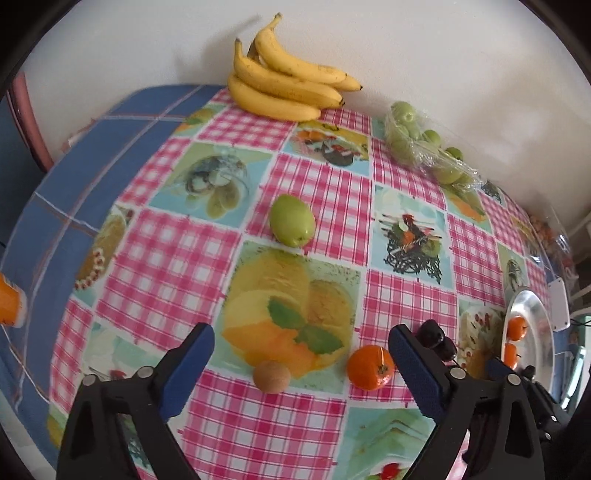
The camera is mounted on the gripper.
Is the tangerine at column 370, row 366 set back farther from the camera than the point at column 478, row 306? True or false?
false

How far into the scene is the small brown fruit, counting from the camera? Answer in m. Number only.
0.143

I'd like the distance from the camera to the green fruit at column 292, row 220. Answer in m. Number only.
0.187

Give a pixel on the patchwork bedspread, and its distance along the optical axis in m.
not in this picture

Checking: how far is the tabletop at column 177, row 251 from my camera right now? Answer in m. Number only.
0.192

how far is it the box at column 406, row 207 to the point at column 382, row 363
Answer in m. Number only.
can't see any box

